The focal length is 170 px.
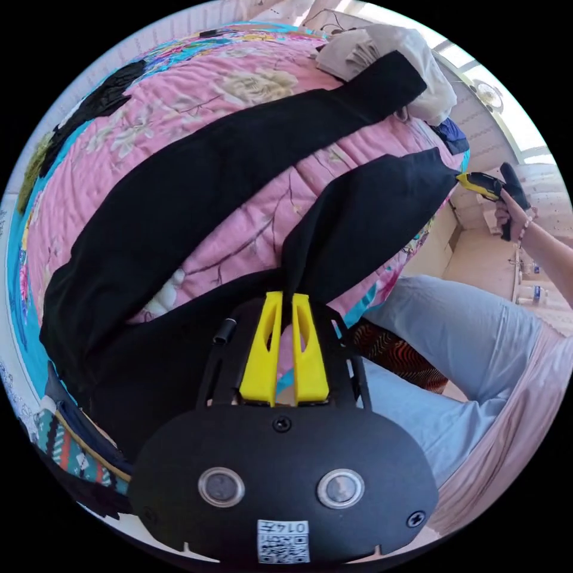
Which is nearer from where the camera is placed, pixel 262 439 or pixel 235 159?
pixel 262 439

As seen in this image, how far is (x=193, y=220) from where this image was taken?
6.77 inches

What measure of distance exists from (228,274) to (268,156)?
173 mm

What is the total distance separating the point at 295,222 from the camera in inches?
8.04

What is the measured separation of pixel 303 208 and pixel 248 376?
0.206m

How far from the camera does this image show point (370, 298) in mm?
260

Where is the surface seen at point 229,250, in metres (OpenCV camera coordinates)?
(-0.072, -0.048, 0.189)

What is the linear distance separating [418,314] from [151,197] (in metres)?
0.542

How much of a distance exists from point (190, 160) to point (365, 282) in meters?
0.312

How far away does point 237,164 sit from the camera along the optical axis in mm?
179

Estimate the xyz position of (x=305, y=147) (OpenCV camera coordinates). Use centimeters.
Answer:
(2.3, -22.0, 20.0)

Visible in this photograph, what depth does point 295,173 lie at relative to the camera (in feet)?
0.666

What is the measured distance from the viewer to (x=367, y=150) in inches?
8.69

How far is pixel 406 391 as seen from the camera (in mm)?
213

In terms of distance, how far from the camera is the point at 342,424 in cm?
4.4

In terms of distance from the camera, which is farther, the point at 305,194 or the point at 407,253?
the point at 407,253

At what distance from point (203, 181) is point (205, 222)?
58 mm

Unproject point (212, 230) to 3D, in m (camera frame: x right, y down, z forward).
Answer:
(-0.094, -0.073, 0.184)

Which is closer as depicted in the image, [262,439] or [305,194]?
[262,439]

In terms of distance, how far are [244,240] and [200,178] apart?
0.107 meters

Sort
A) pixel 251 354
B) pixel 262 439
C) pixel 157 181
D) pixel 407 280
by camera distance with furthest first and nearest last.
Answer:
pixel 407 280
pixel 157 181
pixel 251 354
pixel 262 439

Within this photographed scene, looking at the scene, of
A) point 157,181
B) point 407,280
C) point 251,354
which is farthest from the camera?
point 407,280

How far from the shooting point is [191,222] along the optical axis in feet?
0.564
